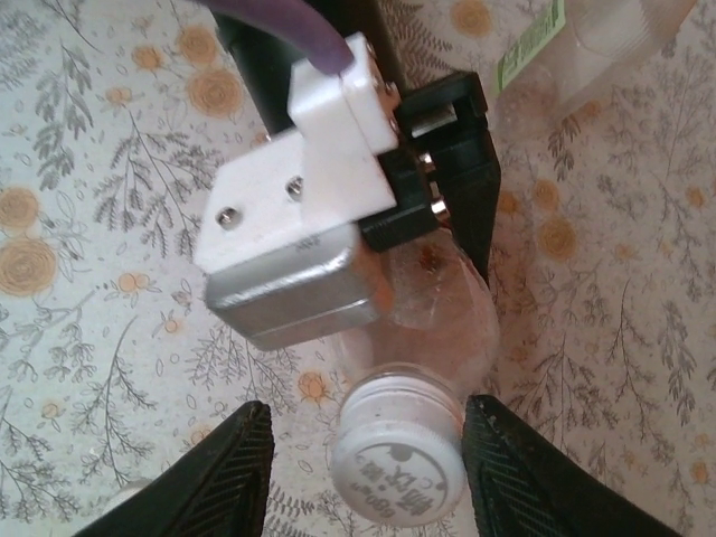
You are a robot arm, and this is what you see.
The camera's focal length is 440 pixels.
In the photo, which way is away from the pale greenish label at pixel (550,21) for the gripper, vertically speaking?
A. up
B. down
B
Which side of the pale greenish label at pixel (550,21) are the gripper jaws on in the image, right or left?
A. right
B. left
B
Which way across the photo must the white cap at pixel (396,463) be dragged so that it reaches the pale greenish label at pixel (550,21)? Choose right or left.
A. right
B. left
A
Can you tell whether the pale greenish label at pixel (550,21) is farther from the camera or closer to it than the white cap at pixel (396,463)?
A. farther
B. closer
A
